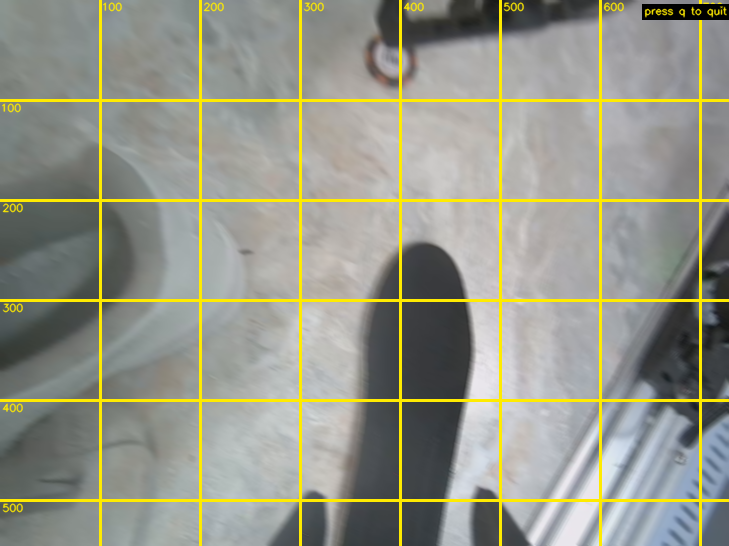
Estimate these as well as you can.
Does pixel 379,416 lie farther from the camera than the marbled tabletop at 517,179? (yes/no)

no

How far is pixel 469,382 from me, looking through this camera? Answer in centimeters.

25.3 cm

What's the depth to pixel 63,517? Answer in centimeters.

20.8 cm

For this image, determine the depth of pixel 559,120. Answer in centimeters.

29.8 cm

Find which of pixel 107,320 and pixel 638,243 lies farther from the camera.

pixel 638,243

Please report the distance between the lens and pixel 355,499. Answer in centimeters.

22.5 cm

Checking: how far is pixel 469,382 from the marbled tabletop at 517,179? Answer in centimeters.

15.3 cm

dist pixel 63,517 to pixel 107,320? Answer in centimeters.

14.3 cm

